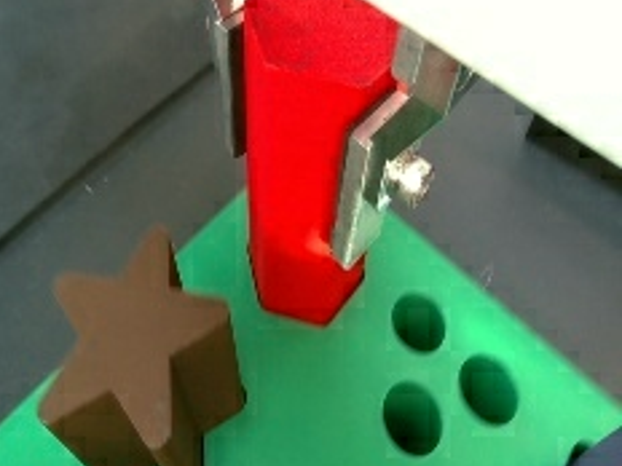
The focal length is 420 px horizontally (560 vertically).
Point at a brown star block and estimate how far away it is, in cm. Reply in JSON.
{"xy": [138, 365], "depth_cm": 11.4}
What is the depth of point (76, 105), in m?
0.280
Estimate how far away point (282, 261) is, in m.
0.158
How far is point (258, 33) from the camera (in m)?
0.119
